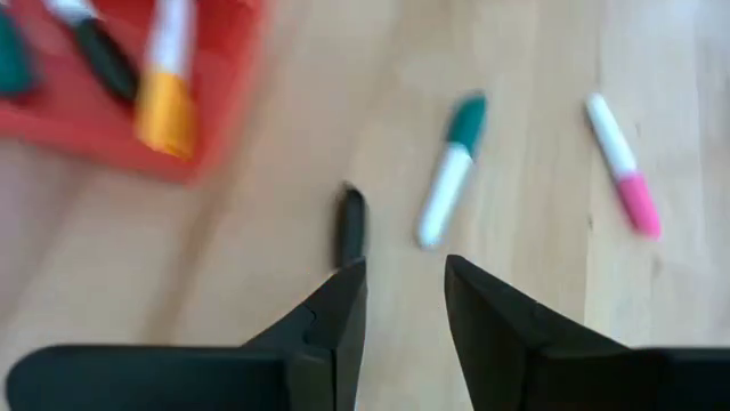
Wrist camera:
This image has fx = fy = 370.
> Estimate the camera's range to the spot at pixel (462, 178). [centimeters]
18.1 cm.
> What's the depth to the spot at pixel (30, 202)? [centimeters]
13.1 cm.
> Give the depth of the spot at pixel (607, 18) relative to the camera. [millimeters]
261 mm.
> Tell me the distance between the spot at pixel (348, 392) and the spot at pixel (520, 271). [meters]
0.141 m.
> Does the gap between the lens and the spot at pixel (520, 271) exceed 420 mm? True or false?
False.
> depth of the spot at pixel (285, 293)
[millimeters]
151 mm.
